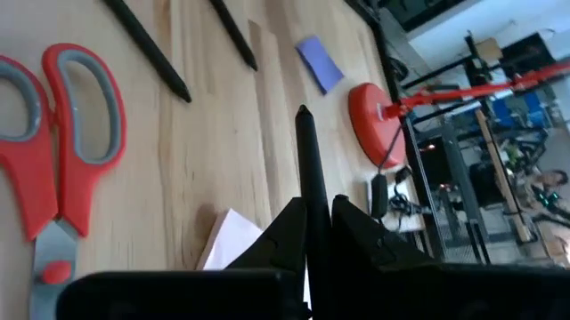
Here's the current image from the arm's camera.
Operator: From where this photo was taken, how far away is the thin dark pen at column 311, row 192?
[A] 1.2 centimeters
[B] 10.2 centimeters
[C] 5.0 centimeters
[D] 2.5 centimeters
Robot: B
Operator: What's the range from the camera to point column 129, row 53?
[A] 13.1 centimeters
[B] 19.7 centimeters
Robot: B
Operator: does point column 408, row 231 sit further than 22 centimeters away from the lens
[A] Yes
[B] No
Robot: A
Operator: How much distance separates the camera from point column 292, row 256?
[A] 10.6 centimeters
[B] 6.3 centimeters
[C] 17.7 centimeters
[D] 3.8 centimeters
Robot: B
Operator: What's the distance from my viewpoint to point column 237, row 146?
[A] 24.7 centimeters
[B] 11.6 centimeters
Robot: A
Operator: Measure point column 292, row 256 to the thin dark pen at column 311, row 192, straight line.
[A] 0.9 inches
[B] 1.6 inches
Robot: B
